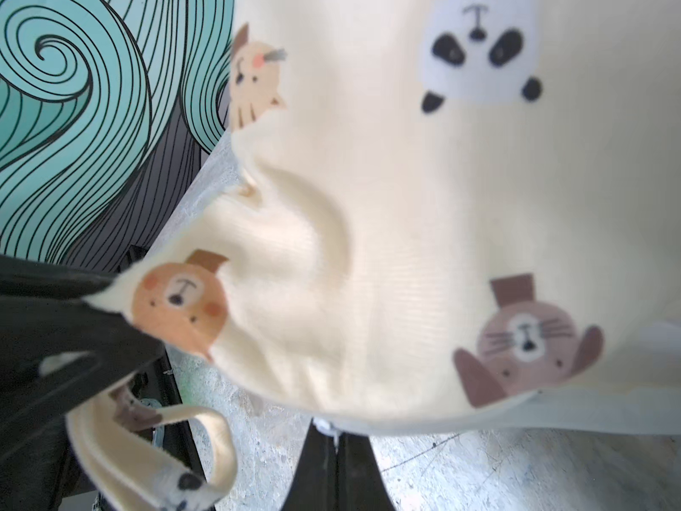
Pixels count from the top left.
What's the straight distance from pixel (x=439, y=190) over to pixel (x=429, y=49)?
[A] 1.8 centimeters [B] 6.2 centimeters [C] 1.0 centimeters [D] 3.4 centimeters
D
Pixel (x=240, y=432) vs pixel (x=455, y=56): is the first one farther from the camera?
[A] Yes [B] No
A
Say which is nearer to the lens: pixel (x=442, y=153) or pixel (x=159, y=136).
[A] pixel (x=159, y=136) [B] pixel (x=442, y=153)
B
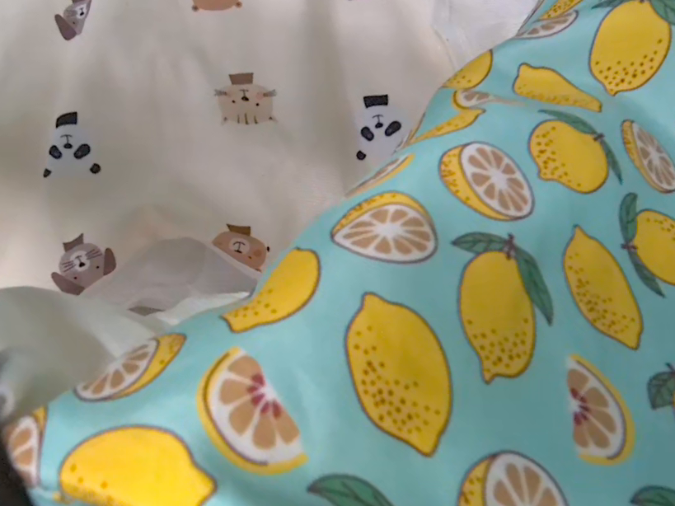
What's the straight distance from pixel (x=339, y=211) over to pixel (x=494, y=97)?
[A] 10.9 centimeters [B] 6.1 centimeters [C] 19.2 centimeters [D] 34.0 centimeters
B
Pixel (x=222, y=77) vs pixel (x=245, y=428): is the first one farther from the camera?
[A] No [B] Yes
B
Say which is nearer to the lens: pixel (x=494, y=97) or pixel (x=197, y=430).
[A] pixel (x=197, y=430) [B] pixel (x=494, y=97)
A
